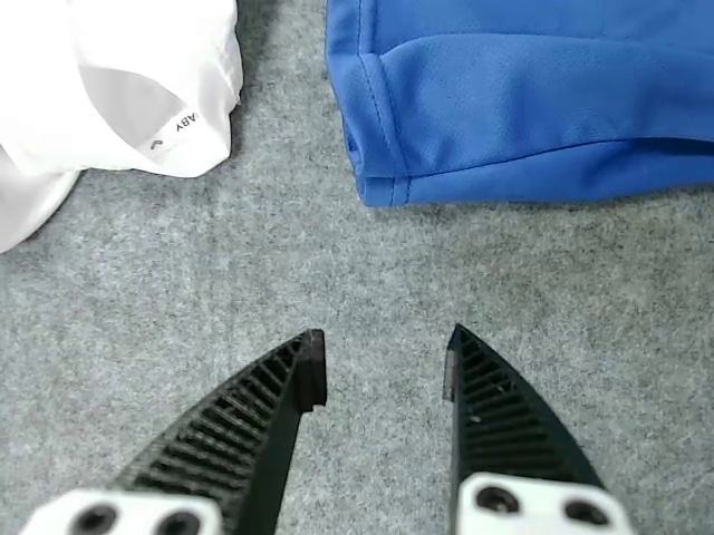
Looking at this photo, what's the depth of the white shirt at (112, 88) in cm? 18.3cm
camera-to-spot at (456, 37) minus camera-to-spot at (292, 377) in cm? 6.6cm
what is distance of the spot at (580, 487) to the camera
I need it in cm. 7.3cm
For this image, determine the depth of the spot at (600, 258). I need it in cm. 18.9cm
distance camera the spot at (344, 453)
I need it in cm. 19.9cm
